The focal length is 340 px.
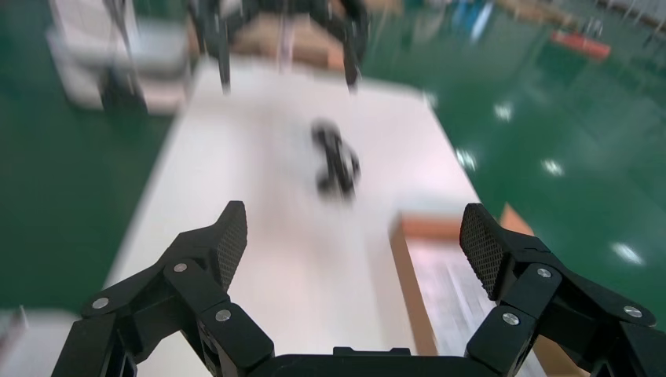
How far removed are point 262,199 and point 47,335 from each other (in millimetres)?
319

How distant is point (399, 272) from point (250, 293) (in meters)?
0.21

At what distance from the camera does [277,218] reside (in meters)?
0.55

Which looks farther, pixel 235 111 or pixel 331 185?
pixel 235 111

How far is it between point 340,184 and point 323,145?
0.10 m

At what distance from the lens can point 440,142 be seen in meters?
0.76

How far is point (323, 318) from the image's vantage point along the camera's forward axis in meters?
0.44

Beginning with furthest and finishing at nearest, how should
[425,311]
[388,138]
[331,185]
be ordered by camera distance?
1. [388,138]
2. [331,185]
3. [425,311]

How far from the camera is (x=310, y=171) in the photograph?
63.7 cm

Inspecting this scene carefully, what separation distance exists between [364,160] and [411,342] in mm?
356

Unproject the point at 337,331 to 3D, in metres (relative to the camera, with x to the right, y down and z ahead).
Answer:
(0.003, 0.176, 0.432)

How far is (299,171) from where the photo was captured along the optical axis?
63.4 centimetres

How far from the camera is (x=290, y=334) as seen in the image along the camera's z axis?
42.3 cm

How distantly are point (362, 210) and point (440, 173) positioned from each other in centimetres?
20.1

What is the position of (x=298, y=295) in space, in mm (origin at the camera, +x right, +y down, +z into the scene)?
(-50, 139, 461)

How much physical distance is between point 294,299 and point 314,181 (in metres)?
0.23

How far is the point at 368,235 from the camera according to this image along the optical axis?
547 mm

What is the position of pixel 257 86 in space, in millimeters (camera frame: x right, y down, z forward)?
(-187, -258, 830)

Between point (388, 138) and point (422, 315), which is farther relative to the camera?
point (388, 138)

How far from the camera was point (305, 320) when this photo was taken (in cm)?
43.7

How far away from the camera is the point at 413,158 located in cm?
70.5

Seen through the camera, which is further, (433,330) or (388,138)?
(388,138)

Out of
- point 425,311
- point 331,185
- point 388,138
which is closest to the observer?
point 425,311
